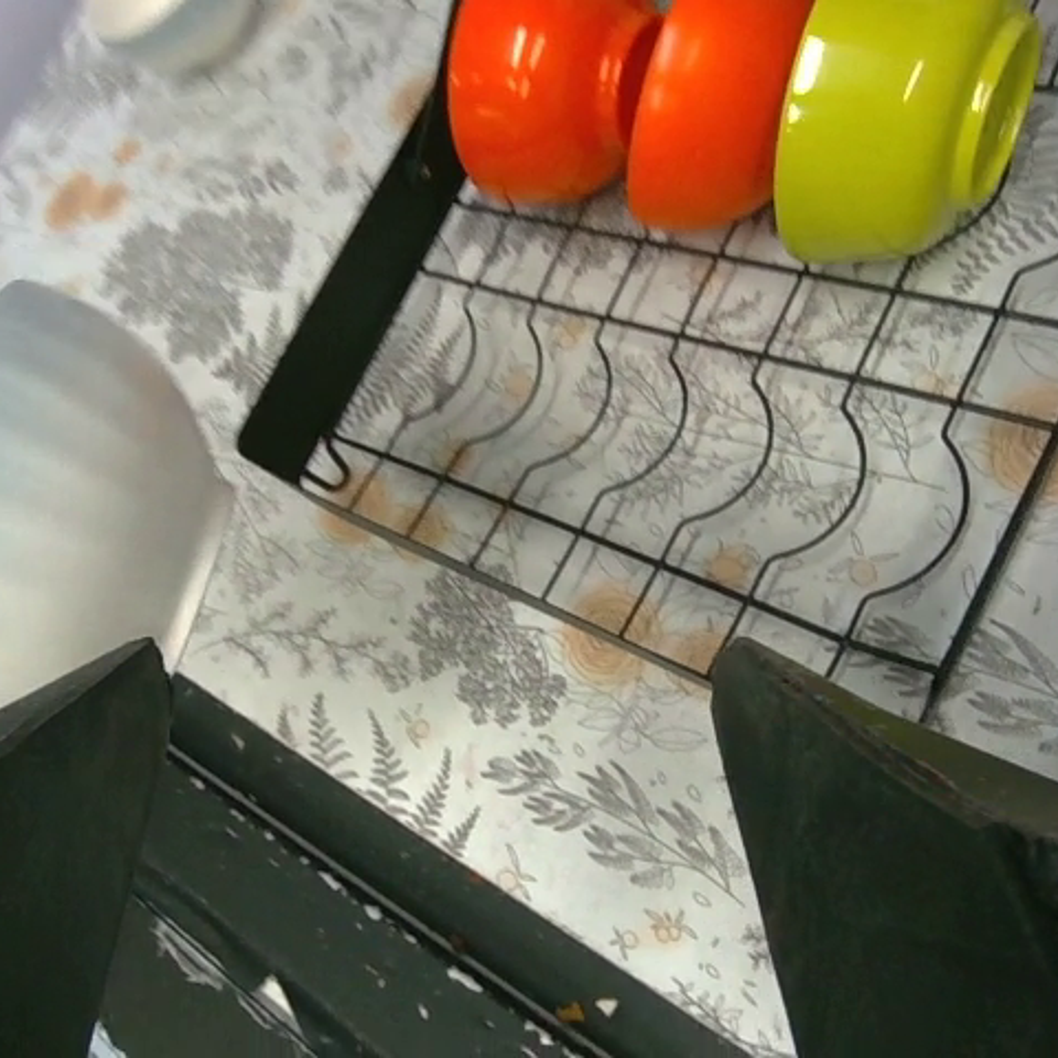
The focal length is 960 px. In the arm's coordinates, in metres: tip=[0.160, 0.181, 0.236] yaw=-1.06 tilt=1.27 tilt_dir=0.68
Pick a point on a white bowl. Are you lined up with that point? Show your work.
White bowl: at (54, 516)
Spot straight below the gripper: (751, 789)
Offset right in the image ≈ -0.092 m
Offset up in the image ≈ 0.040 m
Image right, in the arm's axes = (cos(yaw), sin(yaw)) = (cos(-1.06), sin(-1.06)) = (0.489, -0.872)
Image up, in the arm's axes = (-sin(yaw), cos(yaw)) = (0.872, 0.489)
Move = offset right · image right + offset up · image up = -0.092 · (0.489, -0.872) + 0.040 · (0.872, 0.489) = (-0.010, 0.100) m
Target = tip + move = (0.160, 0.181) + (-0.010, 0.100) = (0.150, 0.281) m
Length of the move = √((-0.010)² + 0.100²) = 0.100 m
Lined up (within 0.02 m)? 0.100 ≥ 0.02, so no
